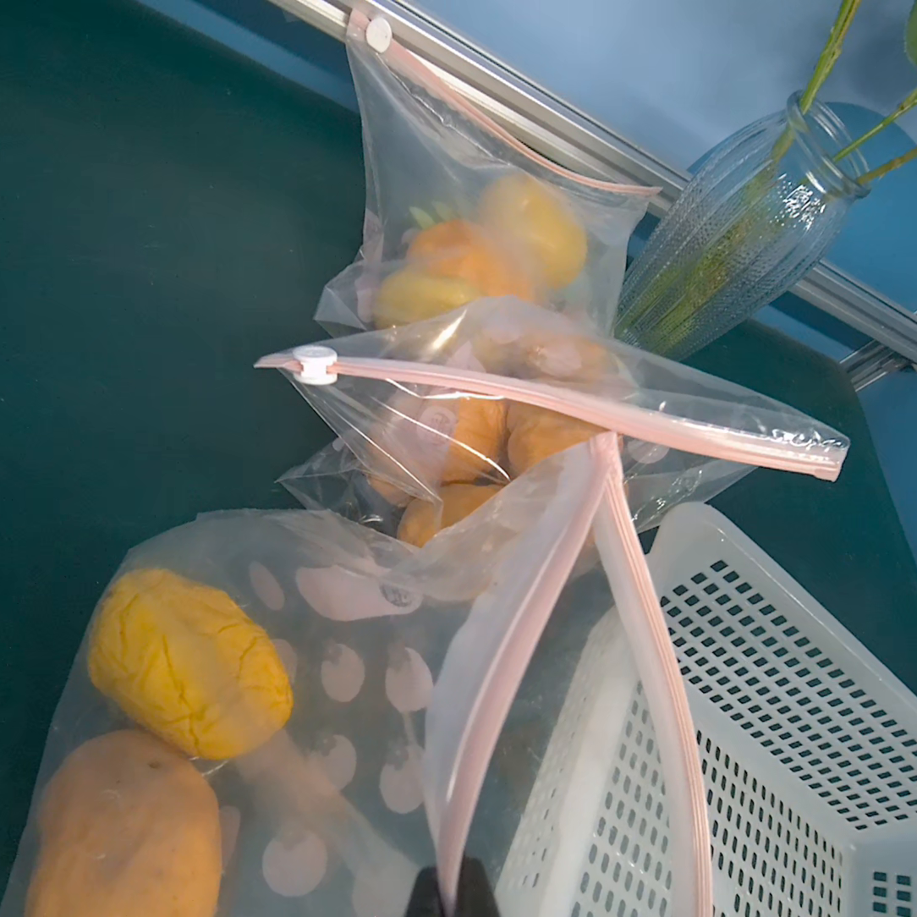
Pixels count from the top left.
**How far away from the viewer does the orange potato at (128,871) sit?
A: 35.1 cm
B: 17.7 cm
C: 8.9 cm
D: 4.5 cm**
B: 17.7 cm

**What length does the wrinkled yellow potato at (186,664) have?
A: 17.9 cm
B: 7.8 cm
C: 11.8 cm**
B: 7.8 cm

